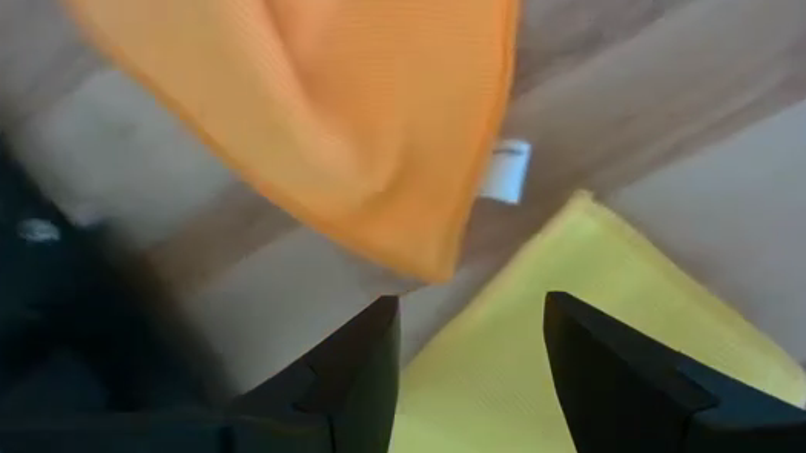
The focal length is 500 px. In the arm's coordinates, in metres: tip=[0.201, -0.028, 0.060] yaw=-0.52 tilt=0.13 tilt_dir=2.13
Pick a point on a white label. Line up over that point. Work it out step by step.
White label: pixel (502, 185)
Spot straight below the gripper: (475, 223)
Gap right in the image: about 0.009 m
Gap up in the image: about 0.017 m
Image right, in the arm's axes = (cos(yaw), sin(yaw)) = (cos(-0.52), sin(-0.52)) = (0.868, -0.497)
Image up, in the arm's axes = (-sin(yaw), cos(yaw)) = (0.497, 0.868)
Move = gap right * image right + gap up * image up = 0.009 * (0.868, -0.497) + 0.017 * (0.497, 0.868) = (0.016, 0.010) m
New position = tip + move = (0.201, -0.028) + (0.016, 0.010) = (0.217, -0.018) m
Distance to move = sqrt(0.016^2 + 0.010^2) = 0.019 m
Lined up already (within 0.02 m)? 0.019 < 0.02, so yes
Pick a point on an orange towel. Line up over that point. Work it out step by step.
Orange towel: pixel (324, 54)
Spot straight below the gripper: (475, 223)
Gap right in the image: about -0.049 m
Gap up in the image: about 0.058 m
Image right, in the arm's axes = (cos(yaw), sin(yaw)) = (cos(-0.52), sin(-0.52)) = (0.868, -0.497)
Image up, in the arm's axes = (-sin(yaw), cos(yaw)) = (0.497, 0.868)
Move = gap right * image right + gap up * image up = -0.049 * (0.868, -0.497) + 0.058 * (0.497, 0.868) = (-0.014, 0.075) m
New position = tip + move = (0.201, -0.028) + (-0.014, 0.075) = (0.187, 0.047) m
Distance to move = sqrt((-0.014)^2 + 0.075^2) = 0.076 m
Lined up already (within 0.02 m)? 0.076 >= 0.02, so no
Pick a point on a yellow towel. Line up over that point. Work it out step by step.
Yellow towel: pixel (482, 444)
Spot straight below the gripper: (475, 223)
Gap right in the image: about 0.006 m
Gap up in the image: about -0.082 m
Image right, in the arm's axes = (cos(yaw), sin(yaw)) = (cos(-0.52), sin(-0.52)) = (0.868, -0.497)
Image up, in the arm's axes = (-sin(yaw), cos(yaw)) = (0.497, 0.868)
Move = gap right * image right + gap up * image up = 0.006 * (0.868, -0.497) + (-0.082) * (0.497, 0.868) = (-0.036, -0.074) m
New position = tip + move = (0.201, -0.028) + (-0.036, -0.074) = (0.165, -0.102) m
Distance to move = sqrt((-0.036)^2 + (-0.074)^2) = 0.082 m
Lined up already (within 0.02 m)? 0.082 >= 0.02, so no
